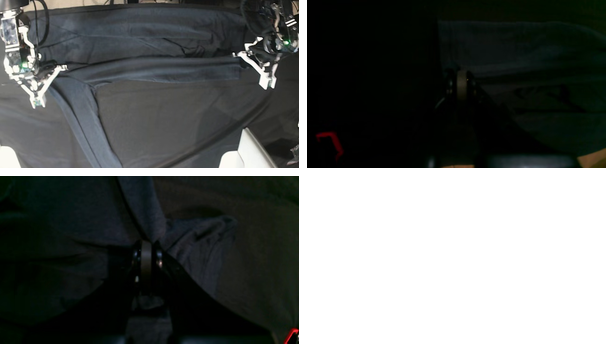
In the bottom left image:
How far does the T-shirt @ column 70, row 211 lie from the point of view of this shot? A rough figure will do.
about 5 in
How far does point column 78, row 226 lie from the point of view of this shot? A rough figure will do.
about 5 in
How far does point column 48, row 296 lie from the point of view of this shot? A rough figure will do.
about 5 in
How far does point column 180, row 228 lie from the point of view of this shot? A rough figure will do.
about 6 in
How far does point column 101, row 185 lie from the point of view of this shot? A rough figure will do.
about 5 in
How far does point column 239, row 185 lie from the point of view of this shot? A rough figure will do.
about 6 in
